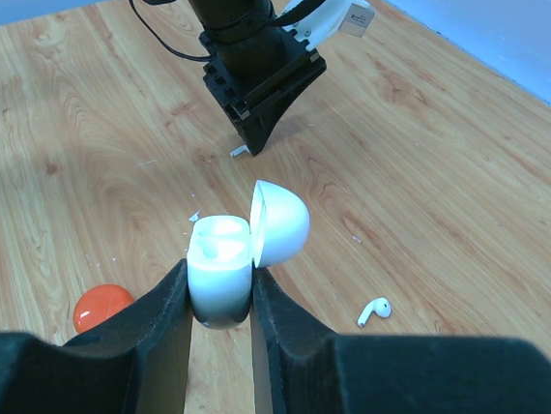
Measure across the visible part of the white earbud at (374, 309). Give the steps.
Real size ≈ 2.7 cm
Opposite edges: (359, 316), (389, 304)
Size in the image = √((389 − 359)² + (316 − 304)²) = 32 px
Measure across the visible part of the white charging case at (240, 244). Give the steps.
Real size ≈ 4.6 cm
Opposite edges: (192, 304), (286, 189)
Size in the image = √((286 − 192)² + (304 − 189)²) = 149 px
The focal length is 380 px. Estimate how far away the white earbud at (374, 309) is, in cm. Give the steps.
Depth = focal length × real size ÷ size in the image = 380 × 2.7 ÷ 32 = 32.1 cm
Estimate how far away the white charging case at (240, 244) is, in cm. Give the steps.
Depth = focal length × real size ÷ size in the image = 380 × 4.6 ÷ 149 = 11.7 cm
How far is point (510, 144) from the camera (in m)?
0.443
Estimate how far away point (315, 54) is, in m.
0.331
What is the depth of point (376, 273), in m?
0.344
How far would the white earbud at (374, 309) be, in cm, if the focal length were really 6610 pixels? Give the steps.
Depth = focal length × real size ÷ size in the image = 6610 × 2.7 ÷ 32 = 557.7 cm
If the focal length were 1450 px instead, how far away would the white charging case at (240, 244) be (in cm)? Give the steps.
Depth = focal length × real size ÷ size in the image = 1450 × 4.6 ÷ 149 = 44.8 cm
